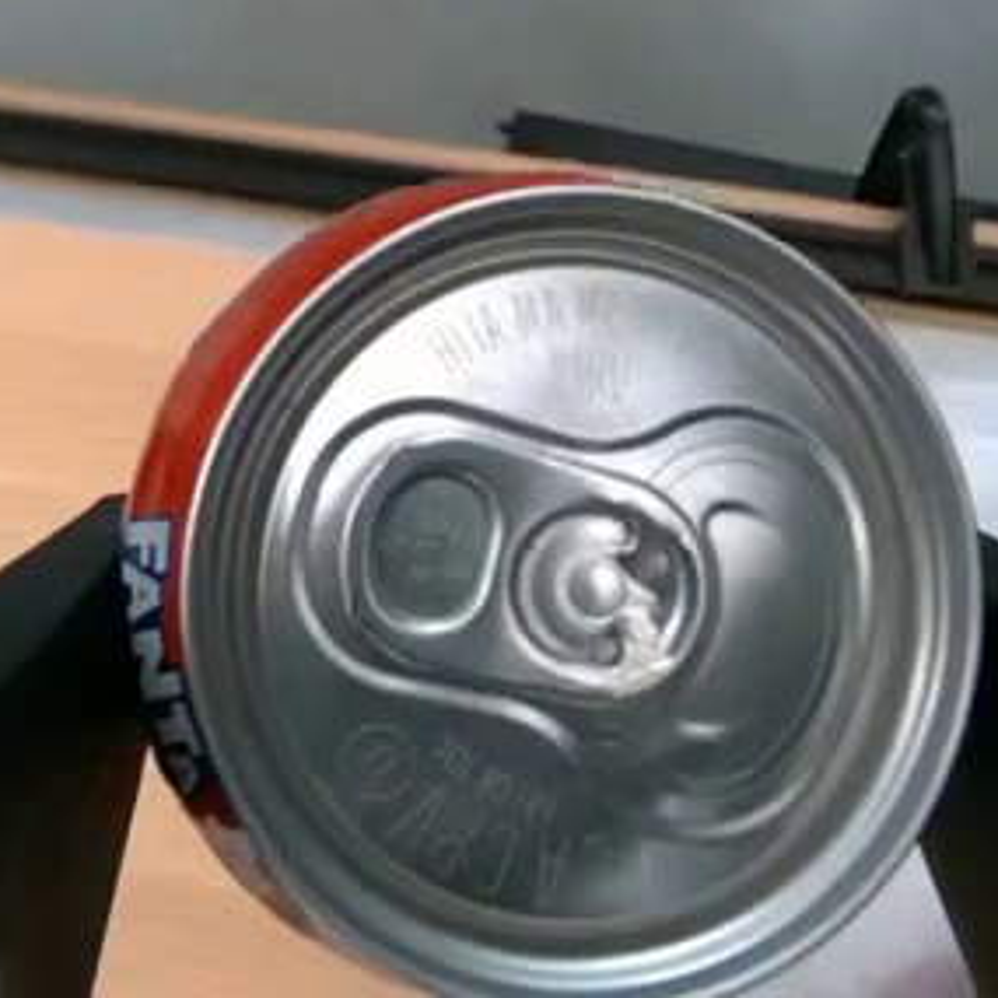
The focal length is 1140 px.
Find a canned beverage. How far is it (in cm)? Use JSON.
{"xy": [551, 548], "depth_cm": 8.5}
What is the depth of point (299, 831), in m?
0.08
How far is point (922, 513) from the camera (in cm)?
8.5
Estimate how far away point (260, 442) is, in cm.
8.4
